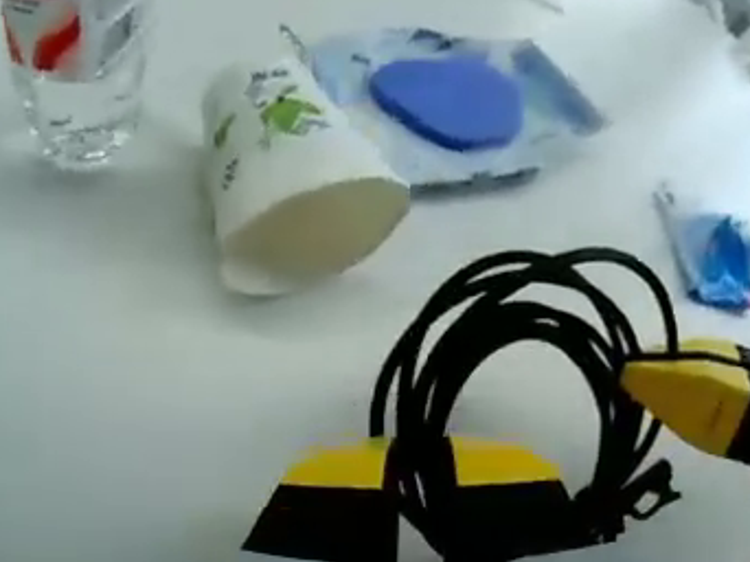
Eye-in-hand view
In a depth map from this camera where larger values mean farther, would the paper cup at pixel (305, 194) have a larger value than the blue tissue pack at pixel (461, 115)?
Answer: No.
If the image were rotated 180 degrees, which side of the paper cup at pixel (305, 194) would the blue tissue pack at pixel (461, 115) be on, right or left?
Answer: Left.
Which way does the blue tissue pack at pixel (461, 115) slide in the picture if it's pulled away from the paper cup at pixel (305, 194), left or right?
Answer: Right.
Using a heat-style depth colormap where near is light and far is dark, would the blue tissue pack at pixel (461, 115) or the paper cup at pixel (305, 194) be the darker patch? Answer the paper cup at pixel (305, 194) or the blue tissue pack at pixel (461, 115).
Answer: The blue tissue pack.
